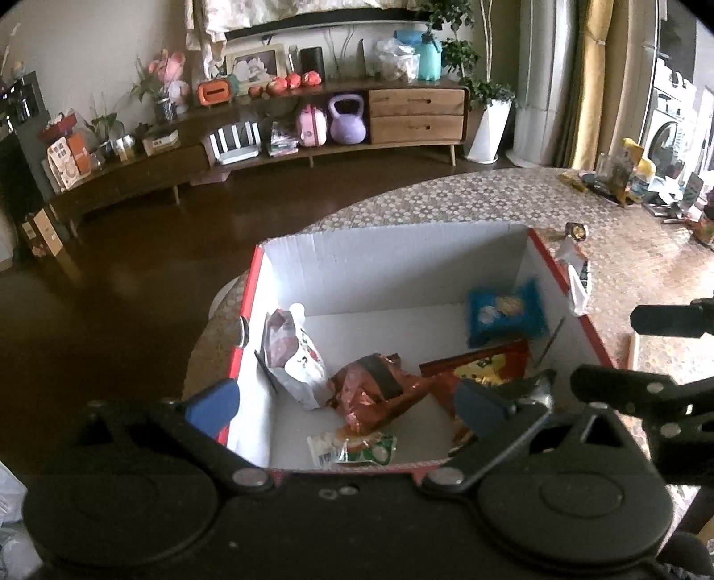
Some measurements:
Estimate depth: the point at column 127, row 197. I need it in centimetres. 152.3 centimetres.
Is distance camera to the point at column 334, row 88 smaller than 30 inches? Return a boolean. False
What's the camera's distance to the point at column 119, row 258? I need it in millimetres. 1380 millimetres.
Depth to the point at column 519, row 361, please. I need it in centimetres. 26.8 centimetres.
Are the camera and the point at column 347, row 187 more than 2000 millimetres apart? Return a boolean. False
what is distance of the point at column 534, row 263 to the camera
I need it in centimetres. 29.5 centimetres.
